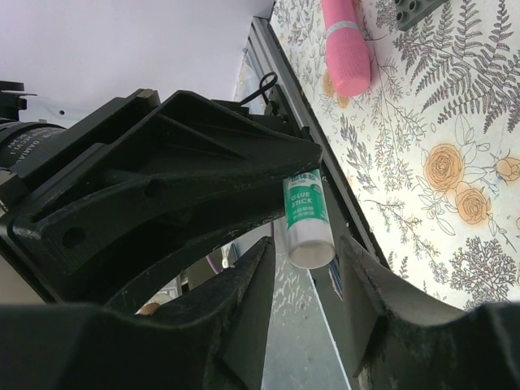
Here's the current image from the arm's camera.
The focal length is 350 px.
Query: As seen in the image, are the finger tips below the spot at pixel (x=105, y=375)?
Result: No.
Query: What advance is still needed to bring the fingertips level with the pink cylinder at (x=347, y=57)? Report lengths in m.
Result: 0.248m ahead.
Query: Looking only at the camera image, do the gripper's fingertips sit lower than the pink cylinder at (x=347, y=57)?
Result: Yes.
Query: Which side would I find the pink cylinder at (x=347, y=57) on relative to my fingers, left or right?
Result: Pretty sure it's right.
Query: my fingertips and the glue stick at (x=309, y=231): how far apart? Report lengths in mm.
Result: Estimated at 7mm.
